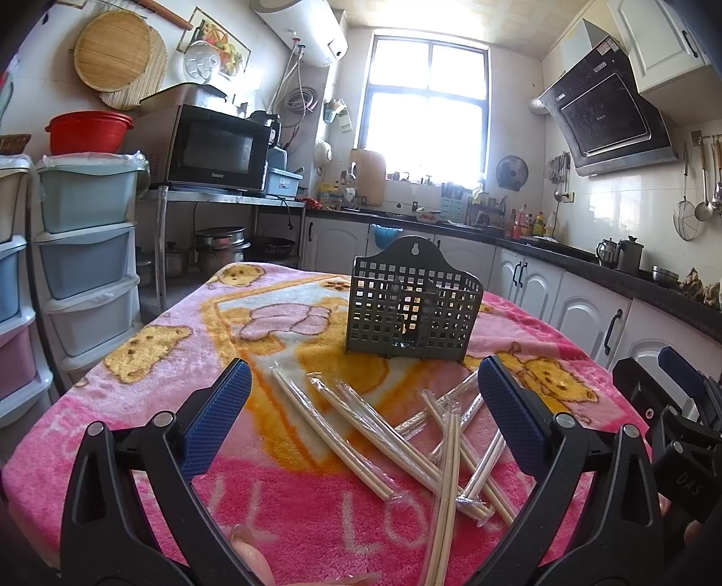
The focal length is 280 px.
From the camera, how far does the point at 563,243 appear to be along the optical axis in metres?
1.566

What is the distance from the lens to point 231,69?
42.19 inches

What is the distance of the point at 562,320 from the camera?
78.4 centimetres

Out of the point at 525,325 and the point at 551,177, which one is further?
the point at 551,177

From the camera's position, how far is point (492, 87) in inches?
70.94

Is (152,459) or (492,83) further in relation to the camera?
(492,83)

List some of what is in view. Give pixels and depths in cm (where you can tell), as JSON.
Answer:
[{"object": "dark green basket", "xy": [413, 307]}, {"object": "pink blanket", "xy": [218, 500], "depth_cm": 12.9}]

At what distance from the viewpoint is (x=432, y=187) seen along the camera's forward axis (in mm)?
2103

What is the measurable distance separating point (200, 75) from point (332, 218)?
118.5cm

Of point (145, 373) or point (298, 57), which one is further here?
point (298, 57)

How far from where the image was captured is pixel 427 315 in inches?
13.98

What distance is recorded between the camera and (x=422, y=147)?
2125mm

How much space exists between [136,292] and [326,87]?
1.988 meters

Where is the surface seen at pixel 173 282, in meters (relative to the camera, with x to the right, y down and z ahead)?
(-0.727, -0.020, 0.909)

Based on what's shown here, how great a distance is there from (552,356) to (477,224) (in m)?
1.724

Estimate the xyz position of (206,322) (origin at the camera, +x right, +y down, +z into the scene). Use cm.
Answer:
(-23.9, 5.5, 38.5)

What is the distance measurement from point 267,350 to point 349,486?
8.56 inches

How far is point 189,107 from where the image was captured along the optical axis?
0.594 meters
